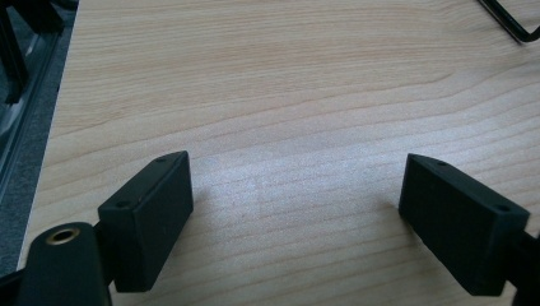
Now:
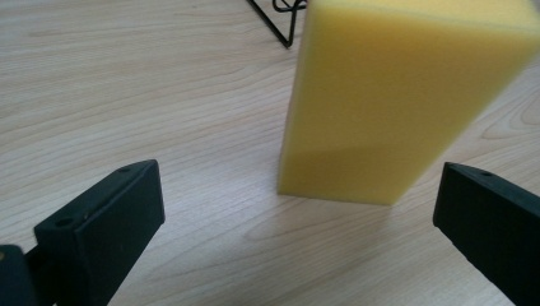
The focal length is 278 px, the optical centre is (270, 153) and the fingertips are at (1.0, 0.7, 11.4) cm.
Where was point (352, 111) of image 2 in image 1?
out of view
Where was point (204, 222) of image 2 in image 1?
out of view
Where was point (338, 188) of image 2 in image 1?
out of view
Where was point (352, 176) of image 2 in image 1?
out of view
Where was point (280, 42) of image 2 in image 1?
[506, 33]
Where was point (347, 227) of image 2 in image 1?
out of view
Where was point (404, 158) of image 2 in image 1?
out of view
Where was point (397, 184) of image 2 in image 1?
out of view
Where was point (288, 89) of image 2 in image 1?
[538, 125]
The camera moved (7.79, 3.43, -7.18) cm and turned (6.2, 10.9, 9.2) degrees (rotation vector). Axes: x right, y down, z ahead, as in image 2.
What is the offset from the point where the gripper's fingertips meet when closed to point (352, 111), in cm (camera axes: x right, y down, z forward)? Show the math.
Match in image 1: out of view, so can't triangulate
Depth: about 10.7 cm
Right of the camera = (x - centre x) * depth / focal length = (352 - 270) * 10.7 / 278 = 3.2 cm
Down from the camera = (y - centre y) * depth / focal length = (111 - 153) * 10.7 / 278 = -1.6 cm
Offset = (right, down, depth) - fingertips = (3.2, -1.6, 10.7) - (1.0, 0.7, 11.4) = (2.2, -2.3, -0.7) cm
Between the fingers? no
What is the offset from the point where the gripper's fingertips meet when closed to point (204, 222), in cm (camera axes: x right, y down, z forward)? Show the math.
Match in image 1: out of view, so can't triangulate
Depth: about 14.9 cm
Right of the camera = (x - centre x) * depth / focal length = (204 - 270) * 14.9 / 278 = -3.5 cm
Down from the camera = (y - centre y) * depth / focal length = (222 - 153) * 14.9 / 278 = 3.7 cm
Offset = (right, down, depth) - fingertips = (-3.5, 3.7, 14.9) - (1.0, 0.7, 11.4) = (-4.5, 3.0, 3.5) cm
Between the fingers? no
